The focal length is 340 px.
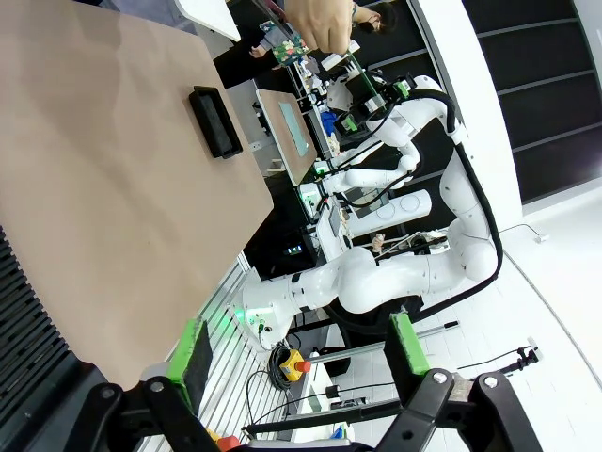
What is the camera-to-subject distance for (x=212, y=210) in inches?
27.59

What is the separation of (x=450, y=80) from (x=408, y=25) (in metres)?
0.931

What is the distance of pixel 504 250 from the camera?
3.892 m

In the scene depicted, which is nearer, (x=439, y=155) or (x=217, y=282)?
(x=217, y=282)

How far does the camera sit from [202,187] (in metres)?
0.686

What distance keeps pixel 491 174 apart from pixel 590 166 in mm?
2023

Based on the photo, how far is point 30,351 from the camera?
0.228 m

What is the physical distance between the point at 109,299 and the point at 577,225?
16.674ft

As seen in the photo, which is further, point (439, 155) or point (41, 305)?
point (439, 155)

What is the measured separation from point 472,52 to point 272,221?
12.270 feet

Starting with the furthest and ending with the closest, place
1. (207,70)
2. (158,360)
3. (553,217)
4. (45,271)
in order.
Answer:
(553,217) > (207,70) > (158,360) > (45,271)

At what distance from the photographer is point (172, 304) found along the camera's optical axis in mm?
490

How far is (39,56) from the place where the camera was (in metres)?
0.325

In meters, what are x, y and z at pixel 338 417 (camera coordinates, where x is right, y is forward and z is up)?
(0.079, 0.637, -0.387)

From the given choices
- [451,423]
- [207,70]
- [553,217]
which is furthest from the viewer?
[553,217]

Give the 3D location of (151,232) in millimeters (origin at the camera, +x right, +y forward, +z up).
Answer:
(-230, 497, -1)

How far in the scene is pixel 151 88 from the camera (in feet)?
1.942

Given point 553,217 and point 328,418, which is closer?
point 328,418

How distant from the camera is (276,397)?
95.6cm

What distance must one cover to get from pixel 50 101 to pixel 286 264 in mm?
2563

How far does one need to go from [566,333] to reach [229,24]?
3404 mm

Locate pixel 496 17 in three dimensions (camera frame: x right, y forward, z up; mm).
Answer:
(2711, 3496, 2958)

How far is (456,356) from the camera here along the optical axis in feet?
9.172
